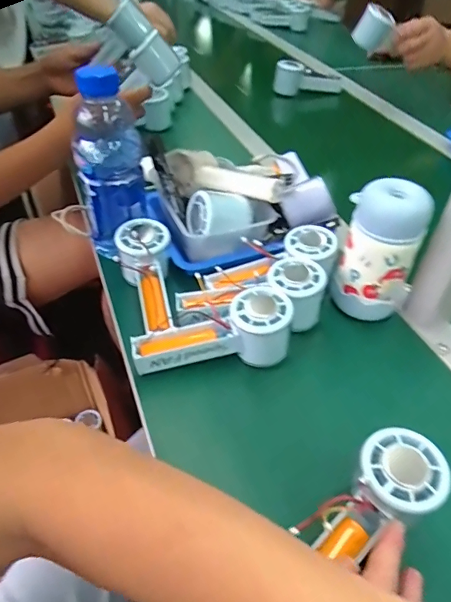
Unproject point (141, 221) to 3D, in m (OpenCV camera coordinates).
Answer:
(-0.092, -0.087, 0.495)

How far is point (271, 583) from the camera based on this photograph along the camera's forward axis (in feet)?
0.646

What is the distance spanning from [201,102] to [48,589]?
1.108 metres

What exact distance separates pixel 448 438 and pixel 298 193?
1.040ft

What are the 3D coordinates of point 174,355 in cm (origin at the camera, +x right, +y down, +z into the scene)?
(-4.6, 5.0, 40.7)

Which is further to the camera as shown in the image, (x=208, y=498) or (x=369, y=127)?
(x=369, y=127)

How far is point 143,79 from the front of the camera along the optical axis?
0.739 meters

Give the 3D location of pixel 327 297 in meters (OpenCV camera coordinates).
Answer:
(0.119, -0.004, 0.521)

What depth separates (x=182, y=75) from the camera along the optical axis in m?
1.025

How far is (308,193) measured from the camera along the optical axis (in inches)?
21.78

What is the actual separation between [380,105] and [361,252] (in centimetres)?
81.7

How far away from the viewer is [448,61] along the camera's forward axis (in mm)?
955

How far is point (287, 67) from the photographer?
104.9 cm

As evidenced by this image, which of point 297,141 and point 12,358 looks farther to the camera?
point 297,141

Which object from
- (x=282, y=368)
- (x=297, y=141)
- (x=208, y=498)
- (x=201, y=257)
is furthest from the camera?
(x=297, y=141)

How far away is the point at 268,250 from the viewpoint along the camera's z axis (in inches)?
20.68

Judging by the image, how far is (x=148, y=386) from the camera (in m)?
0.429

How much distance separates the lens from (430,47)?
93.2cm

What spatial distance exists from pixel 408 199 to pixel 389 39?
68.7 centimetres

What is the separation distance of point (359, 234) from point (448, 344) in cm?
15.0

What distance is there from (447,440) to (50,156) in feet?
2.206

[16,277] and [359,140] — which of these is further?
[359,140]

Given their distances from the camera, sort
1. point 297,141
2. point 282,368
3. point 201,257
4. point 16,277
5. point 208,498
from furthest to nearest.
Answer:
point 297,141 → point 16,277 → point 201,257 → point 282,368 → point 208,498
